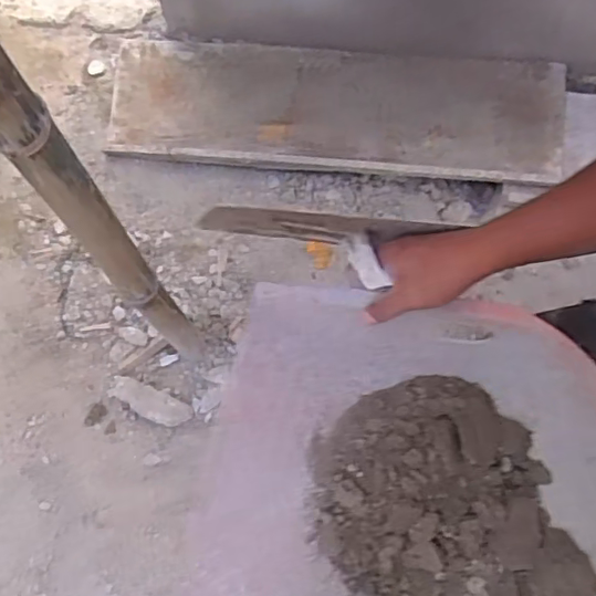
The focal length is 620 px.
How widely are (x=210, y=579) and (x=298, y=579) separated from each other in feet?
0.308

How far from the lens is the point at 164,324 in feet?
3.725

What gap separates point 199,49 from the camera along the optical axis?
1539 millimetres

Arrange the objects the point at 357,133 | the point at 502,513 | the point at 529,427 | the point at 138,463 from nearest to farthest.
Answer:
the point at 502,513 → the point at 529,427 → the point at 138,463 → the point at 357,133

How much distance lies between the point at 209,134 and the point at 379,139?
0.414 meters

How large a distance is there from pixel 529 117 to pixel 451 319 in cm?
102.6

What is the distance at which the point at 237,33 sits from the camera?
4.946ft

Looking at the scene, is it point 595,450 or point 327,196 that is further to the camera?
point 327,196

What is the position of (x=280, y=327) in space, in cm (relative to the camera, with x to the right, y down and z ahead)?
(-1.8, 3.0, 61.8)

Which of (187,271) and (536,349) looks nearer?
(536,349)

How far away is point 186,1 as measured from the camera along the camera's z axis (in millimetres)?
1425

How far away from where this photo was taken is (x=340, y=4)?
1398 mm

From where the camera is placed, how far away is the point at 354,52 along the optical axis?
150.3 centimetres

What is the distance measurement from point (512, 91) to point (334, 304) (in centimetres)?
111.7

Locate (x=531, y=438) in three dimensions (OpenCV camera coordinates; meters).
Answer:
(0.269, 0.162, 0.720)

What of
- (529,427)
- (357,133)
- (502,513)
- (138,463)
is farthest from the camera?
(357,133)

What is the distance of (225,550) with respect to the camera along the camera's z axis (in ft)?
1.998

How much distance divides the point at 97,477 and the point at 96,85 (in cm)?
95.3

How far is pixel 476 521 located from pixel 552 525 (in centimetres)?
11.2

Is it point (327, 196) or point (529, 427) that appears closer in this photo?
point (529, 427)

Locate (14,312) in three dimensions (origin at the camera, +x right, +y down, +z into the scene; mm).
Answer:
(-677, 34, 1473)

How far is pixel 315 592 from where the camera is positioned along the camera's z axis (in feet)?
2.090

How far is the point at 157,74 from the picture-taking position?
153.9cm
